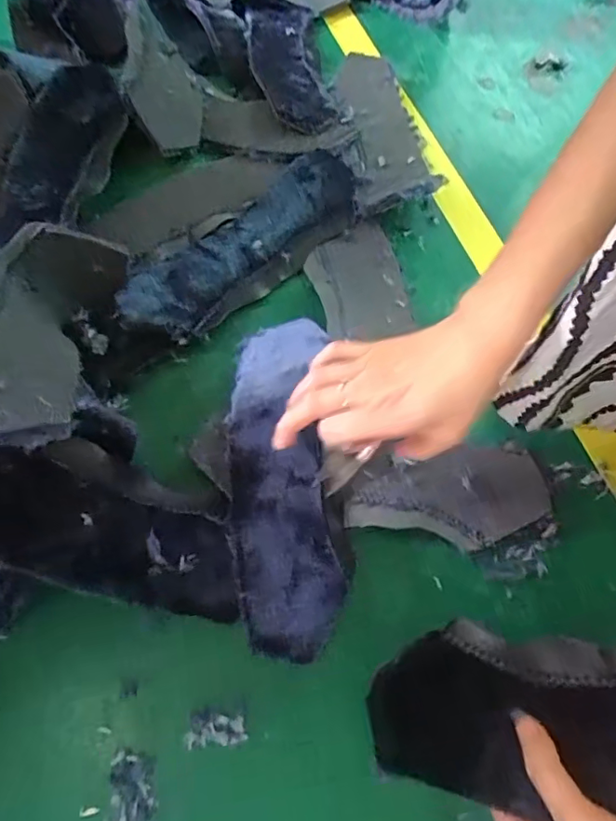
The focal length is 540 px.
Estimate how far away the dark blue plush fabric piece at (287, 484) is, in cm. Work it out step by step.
Edge pixels: (267, 328), (304, 664)
True size ≈ 28.7 cm
Apparent size = √((304 − 267)² + (664 − 328)²) = 338 px
Depth = focal length × true size ÷ apparent size = 540 × 28.7 ÷ 338 = 45.9 cm
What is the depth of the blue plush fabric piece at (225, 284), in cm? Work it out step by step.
Edge pixels: (80, 357), (353, 173)
True size ≈ 33.9 cm
Apparent size = √((353 − 80)² + (357 − 173)²) = 329 px
Depth = focal length × true size ÷ apparent size = 540 × 33.9 ÷ 329 = 55.6 cm
